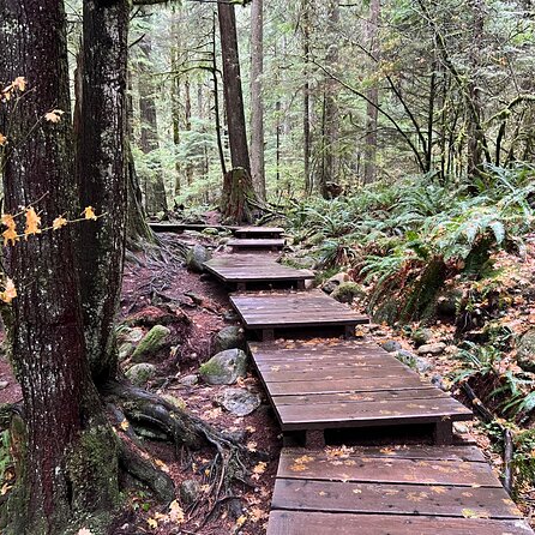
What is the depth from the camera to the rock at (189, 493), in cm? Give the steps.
Edges: (190, 478), (190, 504)
Physical size parallel to the image plane ≈ 18.6 cm
Size in pixels = 504 - 478 = 26 px
Focal length ≈ 470 px
Depth = focal length * physical size / size in pixels = 470 * 18.6 / 26 = 336.2 cm
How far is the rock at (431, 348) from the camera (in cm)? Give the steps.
Edges: (417, 350), (446, 347)
Physical size parallel to the image plane ≈ 33.2 cm
Size in pixels = sqrt((446 - 417)^2 + (350 - 347)^2) = 29 px
Depth = focal length * physical size / size in pixels = 470 * 33.2 / 29 = 538.1 cm
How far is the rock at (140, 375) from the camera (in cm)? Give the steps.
Edges: (131, 383), (151, 363)
Physical size parallel to the image plane ≈ 30.1 cm
Size in pixels = sqrt((151 - 131)^2 + (383 - 363)^2) = 28 px
Depth = focal length * physical size / size in pixels = 470 * 30.1 / 28 = 505.2 cm
